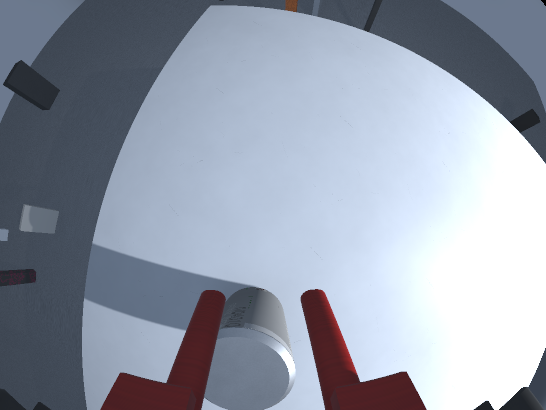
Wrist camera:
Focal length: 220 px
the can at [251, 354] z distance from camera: 10.1 cm
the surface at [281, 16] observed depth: 29.4 cm
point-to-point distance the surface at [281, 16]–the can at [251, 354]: 45.8 cm
